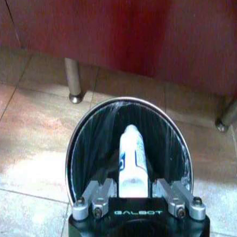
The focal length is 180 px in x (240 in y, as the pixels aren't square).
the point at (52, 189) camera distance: 0.55 meters
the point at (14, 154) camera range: 0.59 meters
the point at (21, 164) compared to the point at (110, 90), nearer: the point at (21, 164)
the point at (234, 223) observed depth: 0.54 meters
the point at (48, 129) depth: 0.64 meters
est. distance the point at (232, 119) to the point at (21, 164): 0.77 meters
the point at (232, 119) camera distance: 0.65 meters
